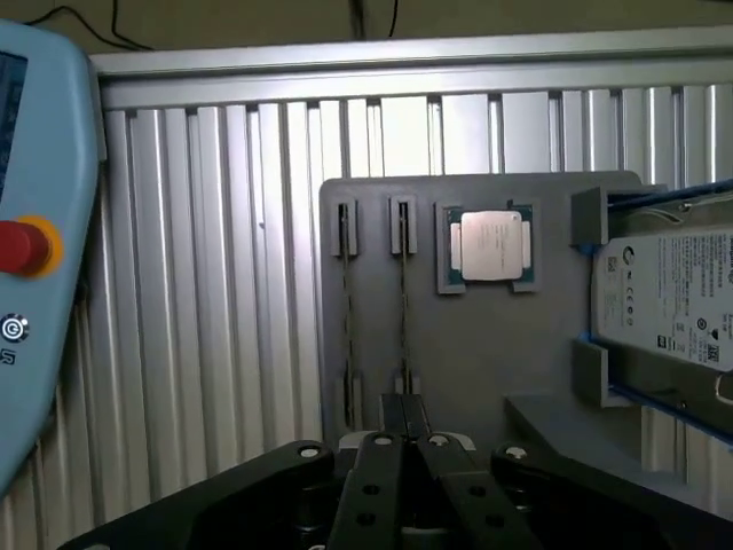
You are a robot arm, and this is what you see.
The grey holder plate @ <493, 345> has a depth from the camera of 29 centimeters.
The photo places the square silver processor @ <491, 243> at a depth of 28 centimeters.
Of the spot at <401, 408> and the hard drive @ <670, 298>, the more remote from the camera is the hard drive @ <670, 298>.
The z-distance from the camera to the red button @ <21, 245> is 24 centimeters.
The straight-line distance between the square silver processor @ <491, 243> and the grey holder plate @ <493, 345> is 7 centimeters.
